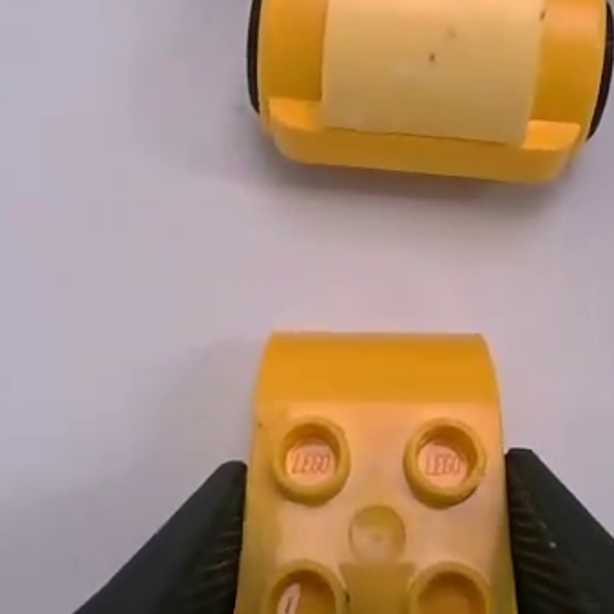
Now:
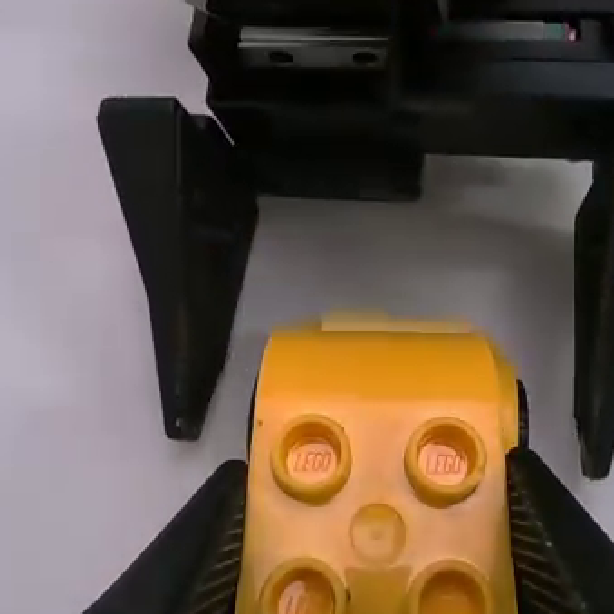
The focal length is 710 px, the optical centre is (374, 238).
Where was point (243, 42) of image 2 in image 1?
moved
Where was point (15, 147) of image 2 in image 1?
out of view
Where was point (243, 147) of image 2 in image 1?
moved
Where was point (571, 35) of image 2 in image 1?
moved
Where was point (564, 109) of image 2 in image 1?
moved
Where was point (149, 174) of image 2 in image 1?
moved
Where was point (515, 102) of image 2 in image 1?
moved
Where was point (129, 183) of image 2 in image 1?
moved
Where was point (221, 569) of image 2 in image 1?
on the gripper
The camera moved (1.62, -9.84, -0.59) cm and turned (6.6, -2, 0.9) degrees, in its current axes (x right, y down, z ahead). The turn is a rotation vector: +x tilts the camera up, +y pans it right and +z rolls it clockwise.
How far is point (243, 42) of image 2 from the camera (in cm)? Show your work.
Same point in image 1: it moved, so can't triangulate
Depth ≈ 15.6 cm
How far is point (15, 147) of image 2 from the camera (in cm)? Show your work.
Same point in image 1: out of view, so can't triangulate
Depth ≈ 23.7 cm
